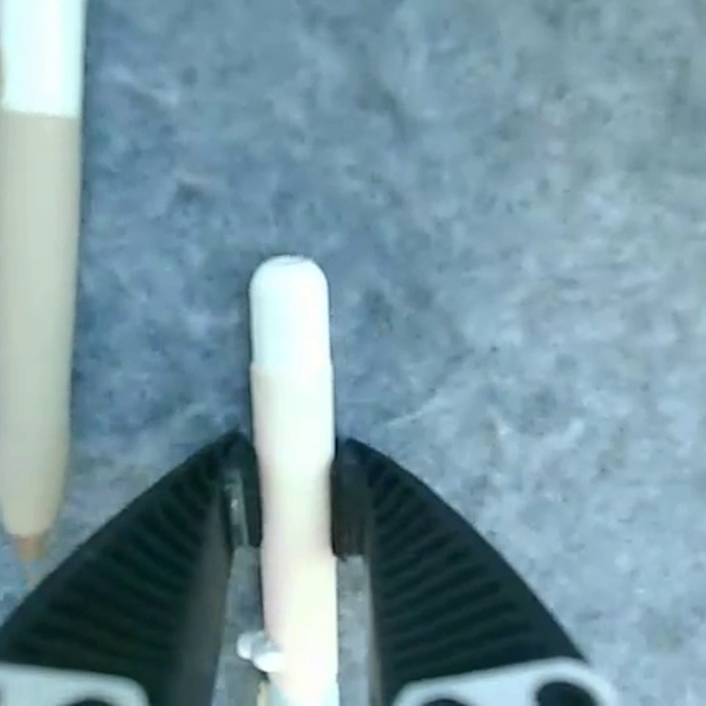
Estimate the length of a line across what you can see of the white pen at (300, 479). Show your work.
Actual size ≈ 1.1 cm
Opposite edges: (260, 481), (330, 479)
Size in pixels = sqrt((330 - 260)^2 + (481 - 479)^2) = 70 px
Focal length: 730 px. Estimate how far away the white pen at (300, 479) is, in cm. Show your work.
Distance = focal length * actual size / size in pixels = 730 * 1.1 / 70 = 11.5 cm
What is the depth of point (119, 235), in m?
0.113
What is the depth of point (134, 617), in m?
0.085
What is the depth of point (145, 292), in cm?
11.6
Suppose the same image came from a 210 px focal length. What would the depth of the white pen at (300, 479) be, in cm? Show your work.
Distance = focal length * actual size / size in pixels = 210 * 1.1 / 70 = 3.3 cm
